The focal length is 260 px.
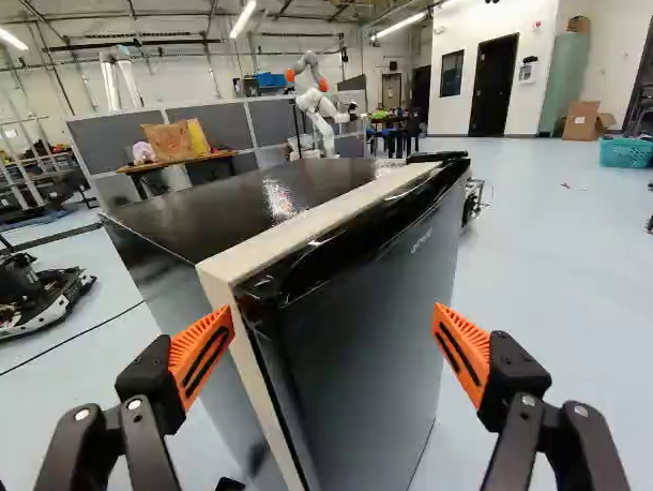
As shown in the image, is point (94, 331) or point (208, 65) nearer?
point (94, 331)

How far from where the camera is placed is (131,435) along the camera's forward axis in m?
0.09

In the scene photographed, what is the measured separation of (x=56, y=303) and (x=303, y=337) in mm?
2170

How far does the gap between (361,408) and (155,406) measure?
0.24 meters

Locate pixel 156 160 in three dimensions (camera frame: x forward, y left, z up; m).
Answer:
(2.196, 1.427, 0.714)

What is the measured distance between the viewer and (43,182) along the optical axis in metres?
4.43

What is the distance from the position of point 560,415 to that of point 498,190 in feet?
10.80

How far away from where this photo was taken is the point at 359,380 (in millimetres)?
260

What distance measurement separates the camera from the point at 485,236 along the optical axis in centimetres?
188.5

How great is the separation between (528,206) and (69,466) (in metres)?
2.95

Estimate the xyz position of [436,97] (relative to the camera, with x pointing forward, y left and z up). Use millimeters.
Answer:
(7421, -3165, 4276)

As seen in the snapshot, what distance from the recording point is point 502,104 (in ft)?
19.77

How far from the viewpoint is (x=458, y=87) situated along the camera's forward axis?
6802 mm

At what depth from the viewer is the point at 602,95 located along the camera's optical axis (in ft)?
15.88

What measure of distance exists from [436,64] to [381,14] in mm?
1942

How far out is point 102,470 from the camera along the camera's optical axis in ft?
0.32

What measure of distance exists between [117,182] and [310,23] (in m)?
6.70

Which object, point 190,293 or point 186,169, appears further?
point 186,169

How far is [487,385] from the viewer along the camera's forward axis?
11.3cm

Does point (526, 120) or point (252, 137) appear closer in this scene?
point (252, 137)

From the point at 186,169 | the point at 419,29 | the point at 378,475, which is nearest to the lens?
the point at 378,475

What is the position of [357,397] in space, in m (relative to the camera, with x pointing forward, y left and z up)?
(0.265, -0.032, -0.161)

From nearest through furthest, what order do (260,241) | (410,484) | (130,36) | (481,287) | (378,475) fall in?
(260,241)
(378,475)
(410,484)
(481,287)
(130,36)
